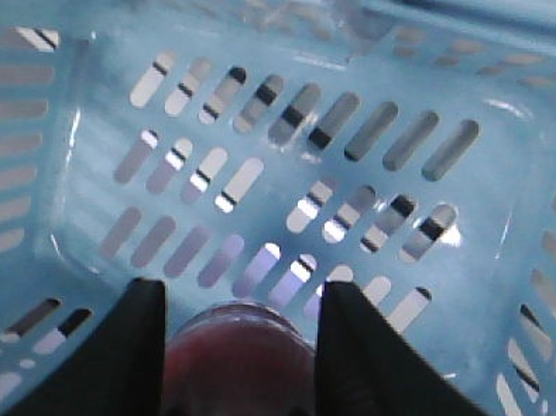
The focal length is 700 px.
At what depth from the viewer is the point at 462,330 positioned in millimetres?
344

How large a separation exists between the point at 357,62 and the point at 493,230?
10.0 cm

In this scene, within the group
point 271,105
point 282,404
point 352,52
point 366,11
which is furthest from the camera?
point 271,105

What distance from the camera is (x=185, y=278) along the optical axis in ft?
1.228

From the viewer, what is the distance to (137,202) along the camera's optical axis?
376 millimetres

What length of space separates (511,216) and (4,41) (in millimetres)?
243

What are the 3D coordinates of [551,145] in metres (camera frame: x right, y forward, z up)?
(0.119, 0.312, 0.028)

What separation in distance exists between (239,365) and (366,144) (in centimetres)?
23.2

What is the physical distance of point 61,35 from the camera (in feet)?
1.115

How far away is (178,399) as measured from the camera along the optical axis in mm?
109

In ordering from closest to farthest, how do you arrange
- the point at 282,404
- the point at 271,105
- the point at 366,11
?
1. the point at 282,404
2. the point at 366,11
3. the point at 271,105

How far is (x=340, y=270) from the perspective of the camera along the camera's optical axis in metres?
0.356

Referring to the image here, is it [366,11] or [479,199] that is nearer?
[366,11]

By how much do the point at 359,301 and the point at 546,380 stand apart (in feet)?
0.632

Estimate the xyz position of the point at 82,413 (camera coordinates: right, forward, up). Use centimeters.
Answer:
(-2.2, 7.8, -2.3)

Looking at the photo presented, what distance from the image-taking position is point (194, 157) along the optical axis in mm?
366

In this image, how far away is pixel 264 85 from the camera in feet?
1.137

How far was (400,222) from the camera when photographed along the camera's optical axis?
0.341 metres

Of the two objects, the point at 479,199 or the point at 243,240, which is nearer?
the point at 479,199

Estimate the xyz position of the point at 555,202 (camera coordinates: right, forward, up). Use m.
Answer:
(0.116, 0.301, 0.003)

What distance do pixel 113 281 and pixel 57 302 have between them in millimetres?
31

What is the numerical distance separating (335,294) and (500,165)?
8.94 inches

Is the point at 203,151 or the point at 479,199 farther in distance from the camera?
the point at 203,151
